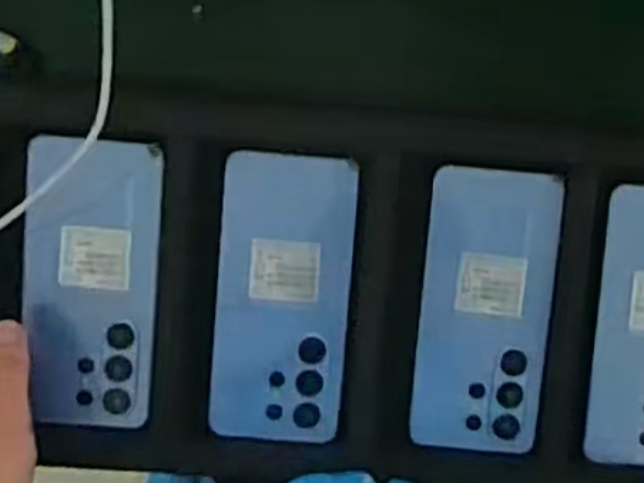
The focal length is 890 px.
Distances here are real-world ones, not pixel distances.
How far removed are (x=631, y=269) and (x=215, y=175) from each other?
9.83 inches

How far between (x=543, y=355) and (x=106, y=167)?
27.9cm

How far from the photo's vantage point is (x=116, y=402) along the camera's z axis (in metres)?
0.537

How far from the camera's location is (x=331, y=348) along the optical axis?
0.525 metres

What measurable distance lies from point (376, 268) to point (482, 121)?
10.6cm

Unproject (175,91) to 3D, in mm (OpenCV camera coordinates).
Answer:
(-82, -85, 513)

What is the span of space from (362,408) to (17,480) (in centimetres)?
19.1

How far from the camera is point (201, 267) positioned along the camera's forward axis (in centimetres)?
52.7

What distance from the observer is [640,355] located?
1.691ft

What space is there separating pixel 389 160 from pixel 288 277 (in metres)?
0.090

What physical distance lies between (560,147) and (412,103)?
9.0cm

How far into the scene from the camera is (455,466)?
1.731 feet

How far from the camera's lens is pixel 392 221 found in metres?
0.519

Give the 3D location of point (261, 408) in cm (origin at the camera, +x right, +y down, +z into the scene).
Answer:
(-3.6, 9.9, 52.9)

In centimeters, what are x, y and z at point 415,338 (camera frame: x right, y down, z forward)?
(5.5, 5.7, 52.4)

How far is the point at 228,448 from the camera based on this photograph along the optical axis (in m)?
0.533

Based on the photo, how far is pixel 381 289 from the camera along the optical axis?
20.57 inches

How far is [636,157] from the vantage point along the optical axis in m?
0.506
